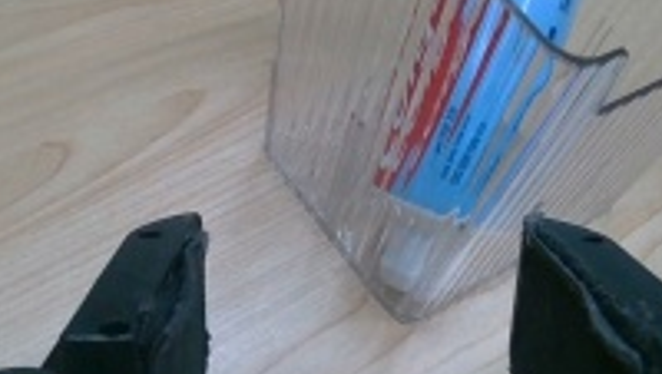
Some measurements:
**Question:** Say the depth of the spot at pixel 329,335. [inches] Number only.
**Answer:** 7.9

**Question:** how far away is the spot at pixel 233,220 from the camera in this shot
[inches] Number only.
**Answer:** 8.6

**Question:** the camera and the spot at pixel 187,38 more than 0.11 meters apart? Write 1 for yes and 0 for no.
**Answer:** 1

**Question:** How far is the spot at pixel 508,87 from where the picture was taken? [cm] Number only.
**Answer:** 13.6

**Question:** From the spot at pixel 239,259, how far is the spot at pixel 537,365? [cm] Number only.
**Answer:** 12.8

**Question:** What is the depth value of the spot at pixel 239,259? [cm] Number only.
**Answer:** 21.1

